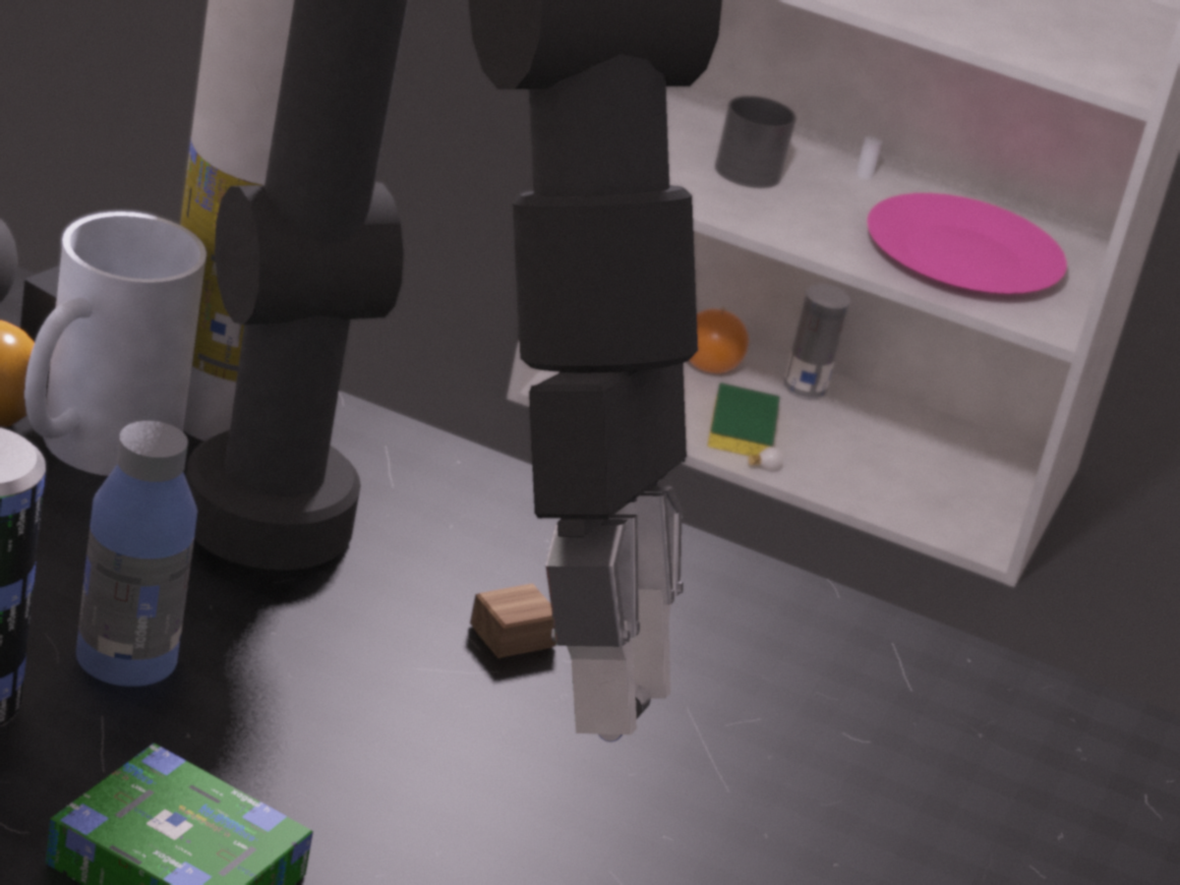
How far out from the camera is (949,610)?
3.19m

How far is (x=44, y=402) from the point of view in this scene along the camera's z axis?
1.43 meters

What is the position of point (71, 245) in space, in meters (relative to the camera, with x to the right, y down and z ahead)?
(-0.259, -0.099, 1.460)

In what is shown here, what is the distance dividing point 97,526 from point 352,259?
175 millimetres

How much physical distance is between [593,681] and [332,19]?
372mm

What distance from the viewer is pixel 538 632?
141.4cm

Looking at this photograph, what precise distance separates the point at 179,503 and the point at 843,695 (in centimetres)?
35.0

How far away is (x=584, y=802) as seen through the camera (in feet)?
4.36

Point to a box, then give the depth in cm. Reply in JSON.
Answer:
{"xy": [174, 831], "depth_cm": 122.0}

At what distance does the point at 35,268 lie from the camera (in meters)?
3.45

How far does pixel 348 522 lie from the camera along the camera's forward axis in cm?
144.9

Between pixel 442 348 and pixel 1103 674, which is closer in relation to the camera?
pixel 1103 674

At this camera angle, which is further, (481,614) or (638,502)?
(481,614)

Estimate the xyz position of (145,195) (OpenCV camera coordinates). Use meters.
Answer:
(-0.557, -0.310, 3.656)

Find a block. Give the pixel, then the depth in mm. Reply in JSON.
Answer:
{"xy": [513, 619], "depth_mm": 1405}

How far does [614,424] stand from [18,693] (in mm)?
384

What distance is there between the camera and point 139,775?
49.07 inches

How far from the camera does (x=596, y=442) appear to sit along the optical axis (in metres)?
1.03
